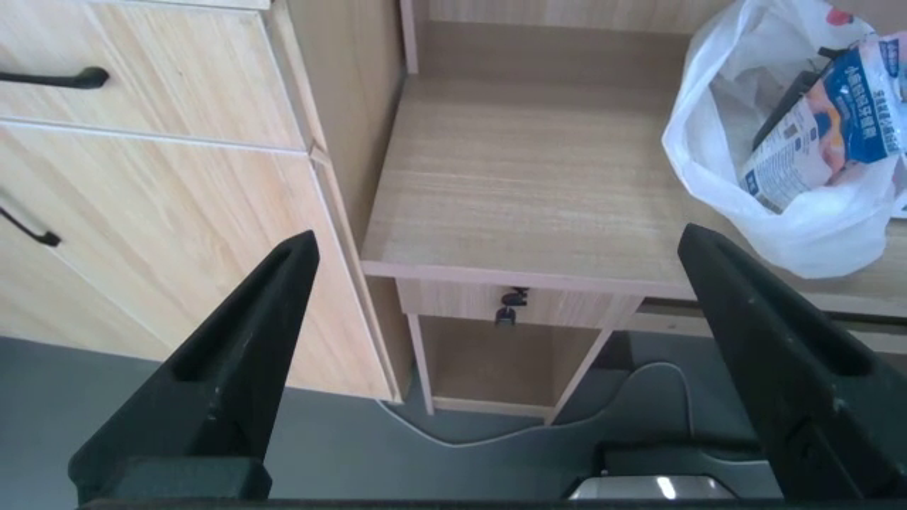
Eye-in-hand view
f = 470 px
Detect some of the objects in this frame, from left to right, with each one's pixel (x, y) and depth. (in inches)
- light wooden cabinet: [153, 153], 18.1 in
- light wooden cabinet: [530, 208], 21.0 in
- white plastic bag: [740, 64], 24.2 in

